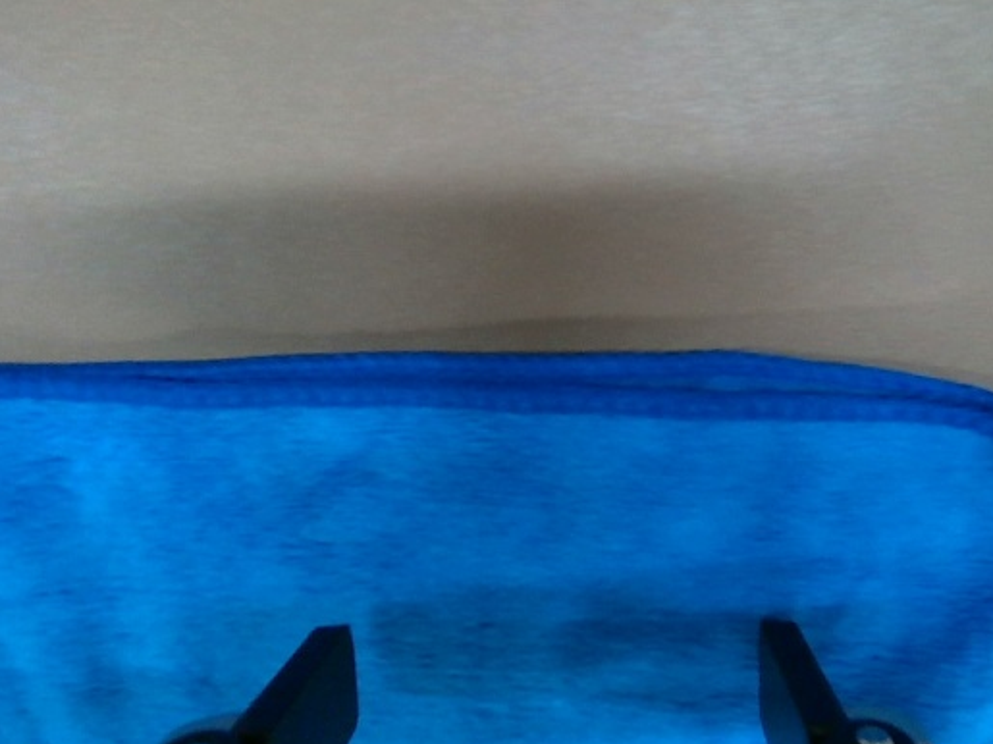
Operator: How would you describe where the towel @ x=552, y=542 is, relative to the fingers, on all three gripper axes?
Robot: left: 0.0 centimeters, up: 2.7 centimeters and back: 1.2 centimeters
